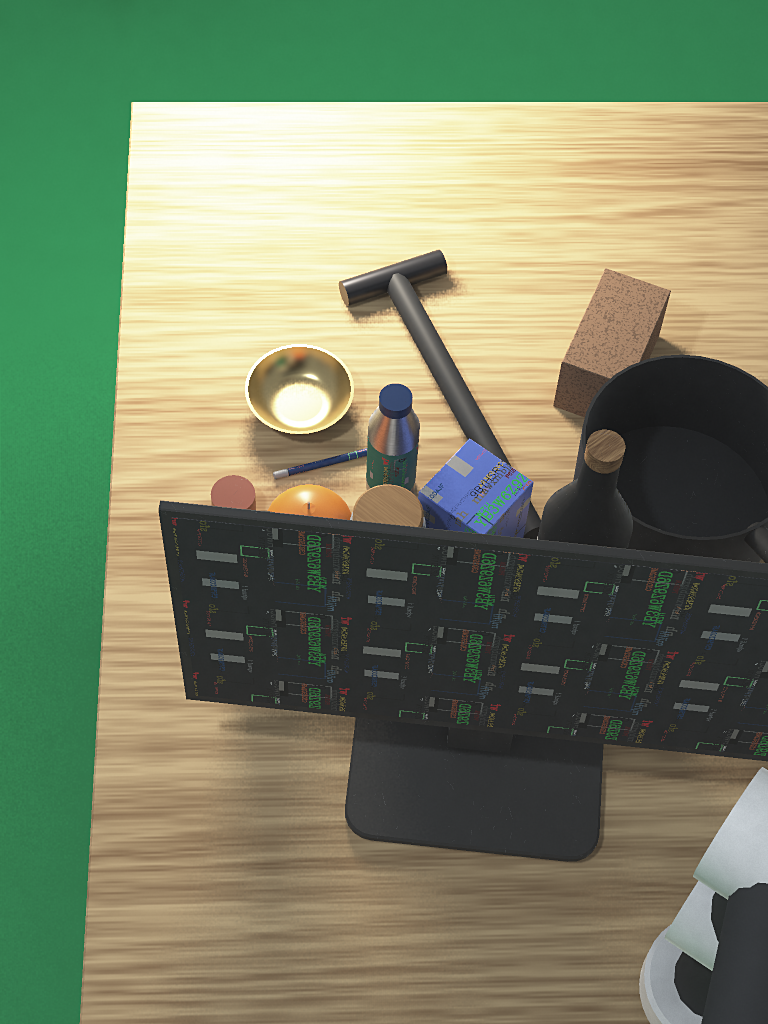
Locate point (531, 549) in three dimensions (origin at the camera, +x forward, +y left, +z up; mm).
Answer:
(1273, -103, -26)

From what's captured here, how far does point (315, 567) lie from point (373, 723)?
320 millimetres

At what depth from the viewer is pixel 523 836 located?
1557mm

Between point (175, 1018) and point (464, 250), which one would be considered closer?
point (175, 1018)

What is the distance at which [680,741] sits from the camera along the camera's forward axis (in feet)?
4.97

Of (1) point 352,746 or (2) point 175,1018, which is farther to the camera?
(1) point 352,746

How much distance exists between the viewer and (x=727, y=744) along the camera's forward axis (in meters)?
1.51

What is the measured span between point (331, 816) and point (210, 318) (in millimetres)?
549

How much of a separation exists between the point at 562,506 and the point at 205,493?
40.3 centimetres

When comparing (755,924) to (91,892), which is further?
(91,892)

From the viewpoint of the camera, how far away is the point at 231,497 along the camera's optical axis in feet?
5.59

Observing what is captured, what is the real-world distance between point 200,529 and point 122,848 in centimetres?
38.6

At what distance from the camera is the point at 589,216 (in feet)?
6.33

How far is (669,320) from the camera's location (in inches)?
73.24

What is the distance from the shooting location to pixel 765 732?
148.4 centimetres

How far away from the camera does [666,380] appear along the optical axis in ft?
5.65

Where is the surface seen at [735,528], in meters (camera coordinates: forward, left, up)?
(1.730, -0.334, -0.016)
